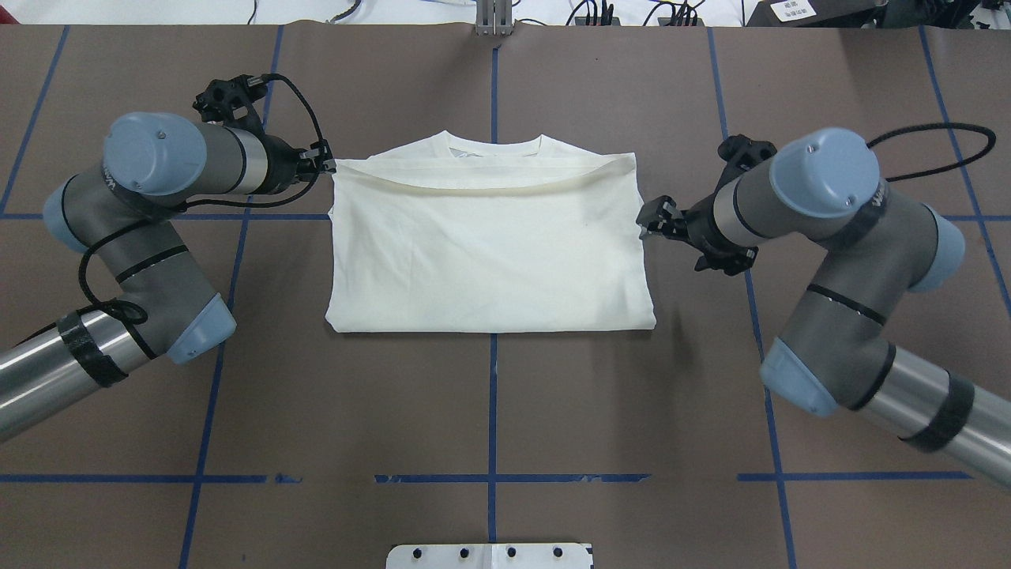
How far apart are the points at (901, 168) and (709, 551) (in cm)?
71.2
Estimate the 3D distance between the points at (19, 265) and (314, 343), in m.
0.484
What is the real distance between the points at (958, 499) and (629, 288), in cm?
52.8
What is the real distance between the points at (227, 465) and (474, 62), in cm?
77.6
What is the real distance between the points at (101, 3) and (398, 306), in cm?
102.1
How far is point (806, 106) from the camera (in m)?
0.983
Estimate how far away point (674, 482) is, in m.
0.760
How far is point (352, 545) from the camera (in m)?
0.727
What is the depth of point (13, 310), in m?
0.825
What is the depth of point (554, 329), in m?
0.825
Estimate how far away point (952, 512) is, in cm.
75.6
